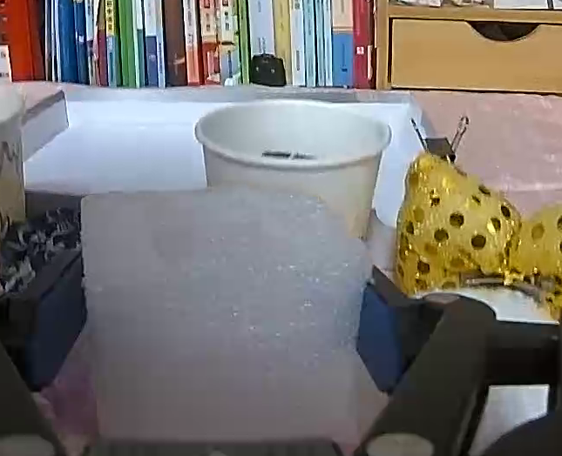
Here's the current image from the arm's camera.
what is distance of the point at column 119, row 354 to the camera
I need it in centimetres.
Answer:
12.2 cm
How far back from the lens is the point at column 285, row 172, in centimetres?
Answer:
22.5 cm
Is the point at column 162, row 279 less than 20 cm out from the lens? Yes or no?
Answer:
yes
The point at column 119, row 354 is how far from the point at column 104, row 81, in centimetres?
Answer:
62.9 cm
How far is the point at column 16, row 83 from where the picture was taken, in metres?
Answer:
0.676 m
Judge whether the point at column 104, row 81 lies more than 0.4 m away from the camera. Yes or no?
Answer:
yes
